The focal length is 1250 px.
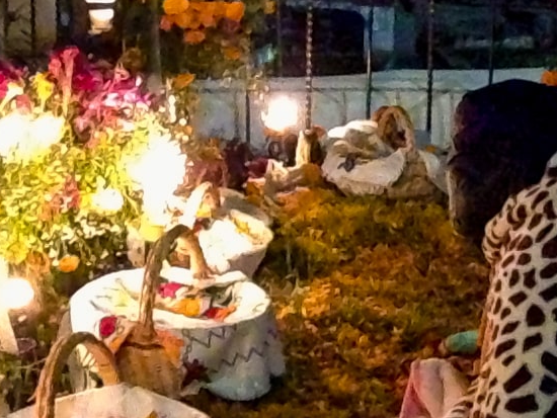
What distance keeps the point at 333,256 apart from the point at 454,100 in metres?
1.37

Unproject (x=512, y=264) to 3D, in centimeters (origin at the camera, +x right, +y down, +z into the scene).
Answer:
(35, 8, 187)

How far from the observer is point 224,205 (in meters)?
4.28

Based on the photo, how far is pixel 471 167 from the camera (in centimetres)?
195

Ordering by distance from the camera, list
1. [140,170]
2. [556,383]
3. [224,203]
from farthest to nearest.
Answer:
[224,203] > [140,170] > [556,383]

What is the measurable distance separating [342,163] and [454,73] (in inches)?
45.5

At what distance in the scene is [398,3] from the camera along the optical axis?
1033 centimetres

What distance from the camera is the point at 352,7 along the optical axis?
32.8 ft

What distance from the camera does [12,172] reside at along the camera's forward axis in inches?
127

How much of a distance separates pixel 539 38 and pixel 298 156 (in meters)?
5.63

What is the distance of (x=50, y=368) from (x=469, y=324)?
5.63 ft

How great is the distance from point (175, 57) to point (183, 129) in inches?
12.9

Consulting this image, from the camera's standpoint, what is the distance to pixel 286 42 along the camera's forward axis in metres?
8.19

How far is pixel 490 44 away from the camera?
16.9 feet

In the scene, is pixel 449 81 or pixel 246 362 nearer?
pixel 246 362

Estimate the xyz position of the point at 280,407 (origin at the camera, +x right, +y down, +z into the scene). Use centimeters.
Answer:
(0, 51, 329)

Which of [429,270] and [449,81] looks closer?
[429,270]

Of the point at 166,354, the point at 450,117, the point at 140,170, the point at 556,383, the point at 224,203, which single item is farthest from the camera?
the point at 450,117

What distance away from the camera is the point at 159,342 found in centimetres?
305

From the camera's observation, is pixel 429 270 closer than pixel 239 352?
No

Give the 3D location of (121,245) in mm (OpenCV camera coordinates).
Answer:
(-491, 113, 3916)

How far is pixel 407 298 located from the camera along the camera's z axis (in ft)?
13.1

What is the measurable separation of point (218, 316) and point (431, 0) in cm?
237
